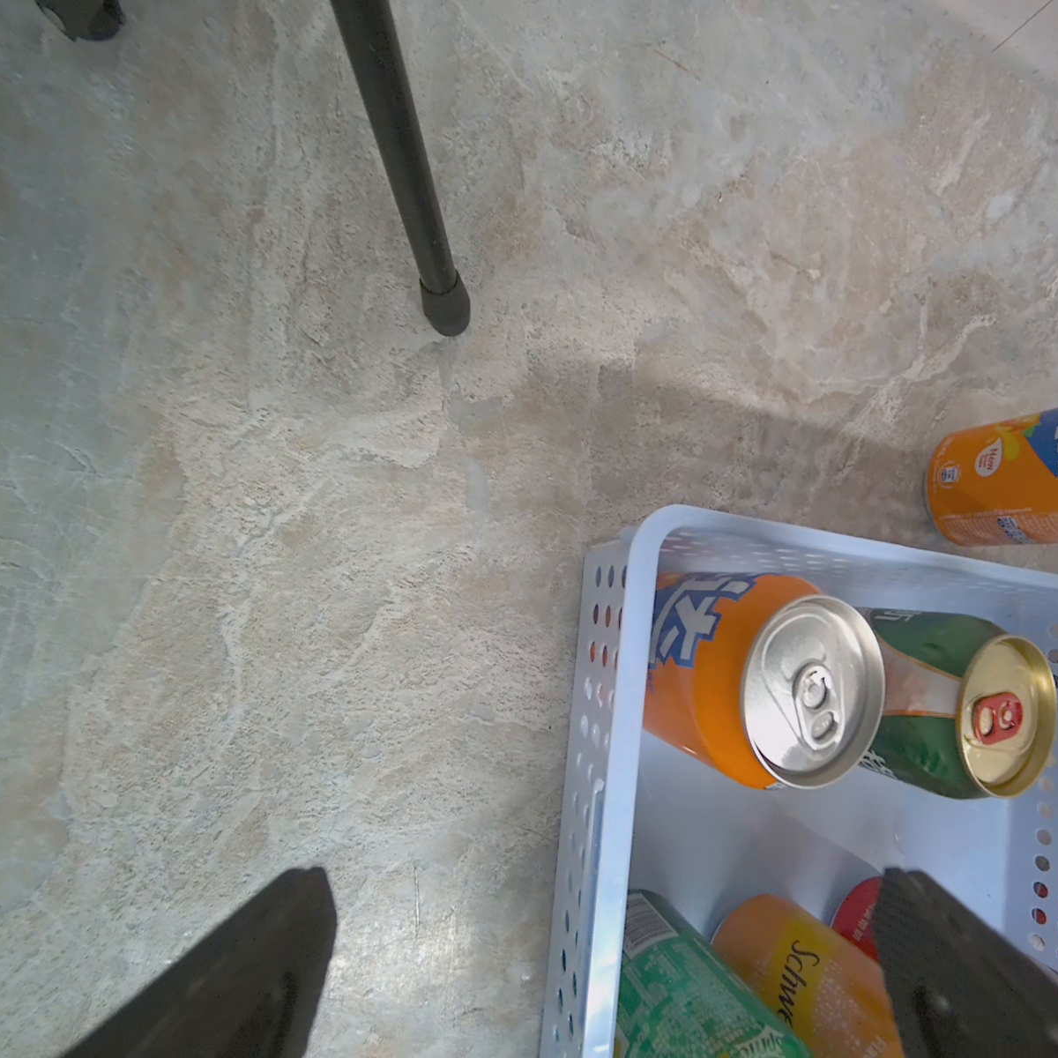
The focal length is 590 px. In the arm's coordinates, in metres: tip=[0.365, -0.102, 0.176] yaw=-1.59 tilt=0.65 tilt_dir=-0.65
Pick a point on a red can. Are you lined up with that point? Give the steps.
Red can: at (856, 906)
Where the gripper would land if lowered straight down: (443, 704)
Gap right in the picture: about 0.215 m
Gap up in the picture: about -0.116 m
Picture right, in the arm's axes = (cos(yaw), sin(yaw)) = (cos(-1.59), sin(-1.59)) = (-0.019, -1.000)
Picture up, in the arm's axes = (-sin(yaw), cos(yaw)) = (1.000, -0.019)
Move = gap right * picture right + gap up * picture up = 0.215 * (-0.019, -1.000) + (-0.116) * (1.000, -0.019) = (-0.120, -0.213) m
New position = tip + move = (0.365, -0.102) + (-0.120, -0.213) = (0.245, -0.315) m
Distance to move = sqrt((-0.120)^2 + (-0.213)^2) = 0.244 m
Lined up (within 0.02 m)? 0.244 >= 0.02, so no
